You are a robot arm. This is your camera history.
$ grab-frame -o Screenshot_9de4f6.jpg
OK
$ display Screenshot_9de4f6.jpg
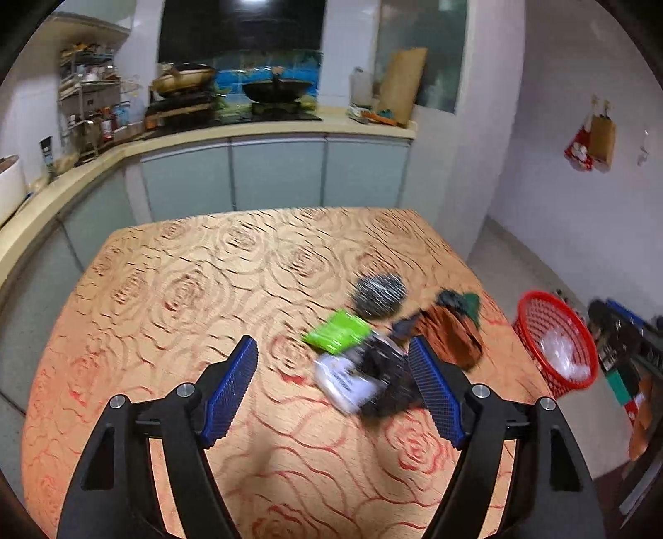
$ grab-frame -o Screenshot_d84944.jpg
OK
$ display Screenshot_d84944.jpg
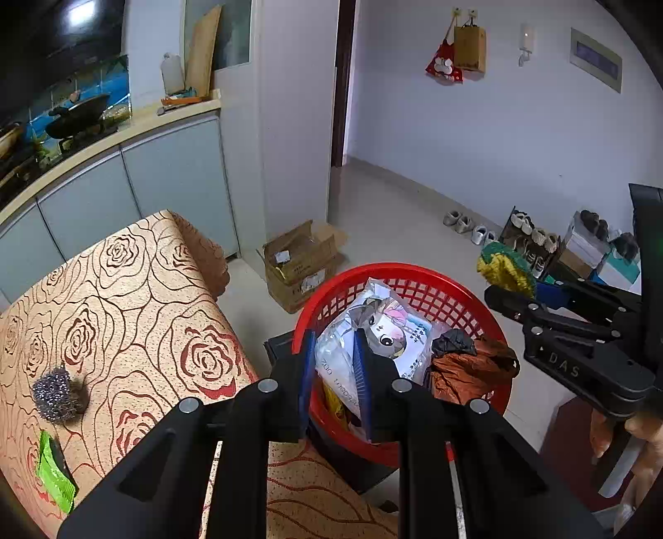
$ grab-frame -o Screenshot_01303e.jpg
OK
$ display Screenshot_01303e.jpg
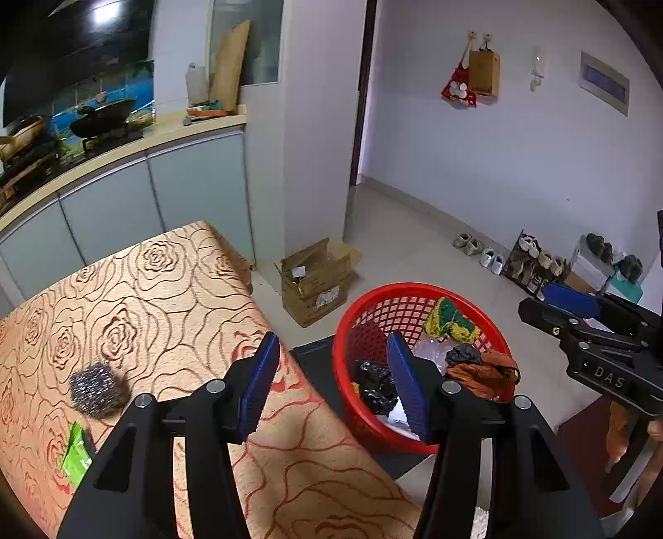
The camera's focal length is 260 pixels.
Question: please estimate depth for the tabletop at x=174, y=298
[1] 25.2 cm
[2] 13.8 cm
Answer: 1

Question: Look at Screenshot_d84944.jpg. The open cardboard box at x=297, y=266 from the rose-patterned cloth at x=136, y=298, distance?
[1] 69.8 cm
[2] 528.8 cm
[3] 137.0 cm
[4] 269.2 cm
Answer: 1

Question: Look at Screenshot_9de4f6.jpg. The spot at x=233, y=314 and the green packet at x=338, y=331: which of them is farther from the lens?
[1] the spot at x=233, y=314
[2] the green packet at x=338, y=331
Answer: 1

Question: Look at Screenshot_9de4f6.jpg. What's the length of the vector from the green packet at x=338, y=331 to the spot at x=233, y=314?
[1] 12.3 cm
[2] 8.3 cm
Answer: 1

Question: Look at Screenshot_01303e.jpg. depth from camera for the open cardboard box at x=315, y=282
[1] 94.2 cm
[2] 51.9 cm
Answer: 1

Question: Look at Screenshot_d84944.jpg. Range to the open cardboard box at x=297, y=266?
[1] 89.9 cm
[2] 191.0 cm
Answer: 1

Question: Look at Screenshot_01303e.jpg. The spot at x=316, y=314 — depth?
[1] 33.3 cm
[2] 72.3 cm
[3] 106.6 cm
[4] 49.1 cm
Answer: 3

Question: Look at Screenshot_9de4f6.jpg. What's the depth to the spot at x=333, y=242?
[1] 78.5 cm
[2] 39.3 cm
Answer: 2

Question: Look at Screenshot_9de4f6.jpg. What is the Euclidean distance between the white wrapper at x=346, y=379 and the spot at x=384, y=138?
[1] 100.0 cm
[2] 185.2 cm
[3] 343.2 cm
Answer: 1

